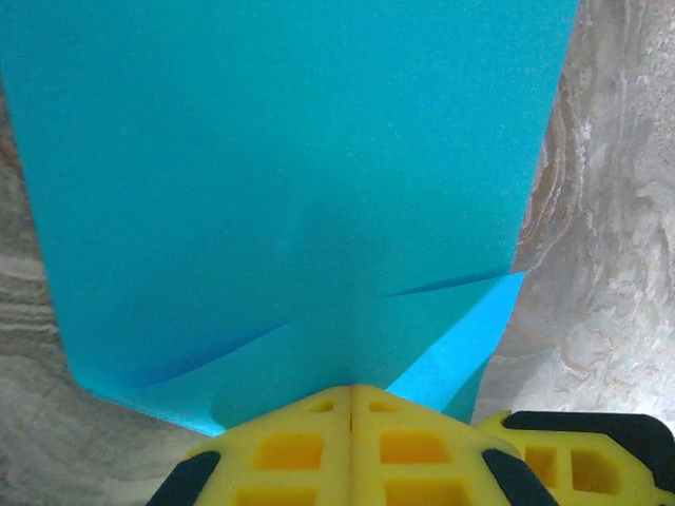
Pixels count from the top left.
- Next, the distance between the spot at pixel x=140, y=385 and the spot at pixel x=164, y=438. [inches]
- 0.5 inches
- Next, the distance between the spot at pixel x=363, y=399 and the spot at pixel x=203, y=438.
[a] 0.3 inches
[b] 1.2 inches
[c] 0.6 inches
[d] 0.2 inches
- [b]
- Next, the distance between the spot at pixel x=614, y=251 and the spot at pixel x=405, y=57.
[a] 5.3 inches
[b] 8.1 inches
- [a]
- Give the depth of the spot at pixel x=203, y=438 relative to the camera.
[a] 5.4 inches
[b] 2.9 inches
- [b]
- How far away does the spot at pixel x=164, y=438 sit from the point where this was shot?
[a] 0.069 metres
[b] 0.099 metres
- [a]
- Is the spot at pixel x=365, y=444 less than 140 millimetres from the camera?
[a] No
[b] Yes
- [b]
